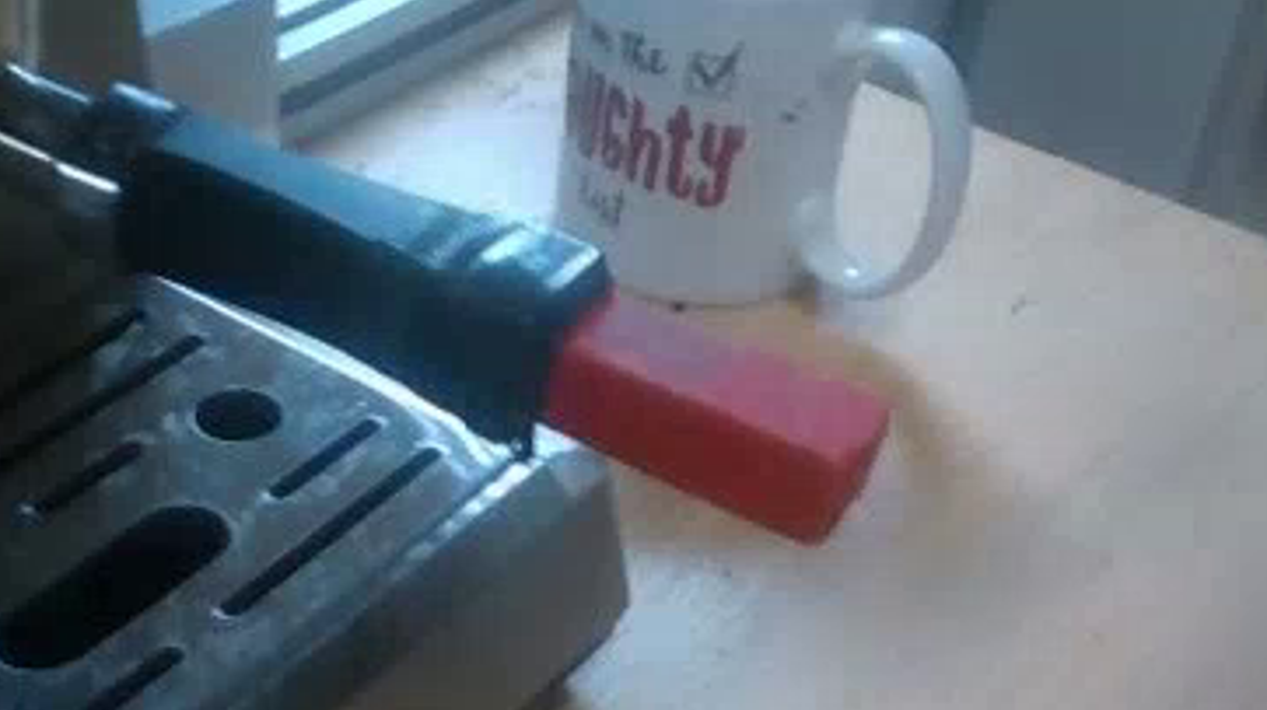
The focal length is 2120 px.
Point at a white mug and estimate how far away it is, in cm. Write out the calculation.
Pixel: (722, 36)
Endpoints: (572, 72), (966, 106)
Span in pixels = sqrt((966 - 572)^2 + (106 - 72)^2) = 395 px
True span ≈ 10.6 cm
Distance from the camera = focal length * true span / span in pixels = 2120 * 10.6 / 395 = 56.9 cm
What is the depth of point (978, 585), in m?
0.514
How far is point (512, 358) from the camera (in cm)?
29.7
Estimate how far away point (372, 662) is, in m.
0.396
